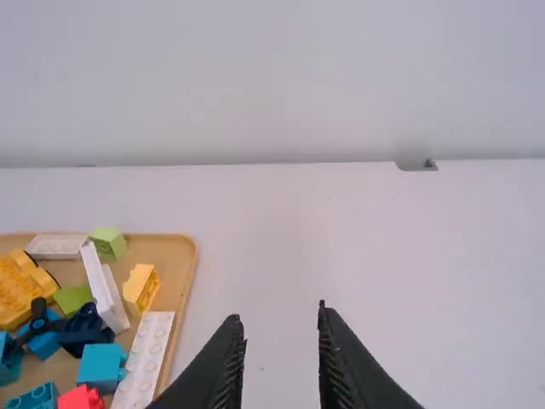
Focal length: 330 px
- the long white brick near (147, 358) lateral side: left
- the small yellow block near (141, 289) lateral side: left
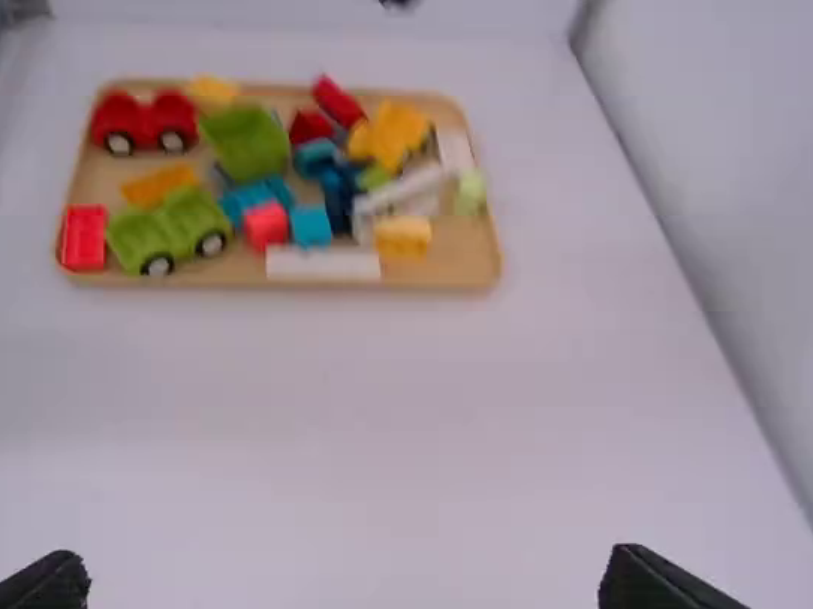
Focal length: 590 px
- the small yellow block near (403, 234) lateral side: right
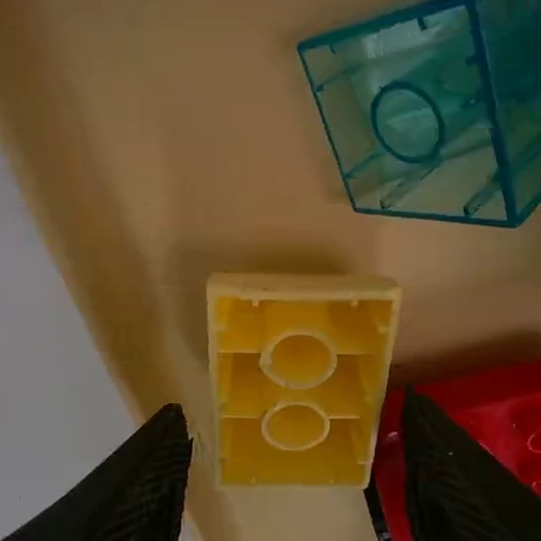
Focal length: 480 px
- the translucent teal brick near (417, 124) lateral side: right
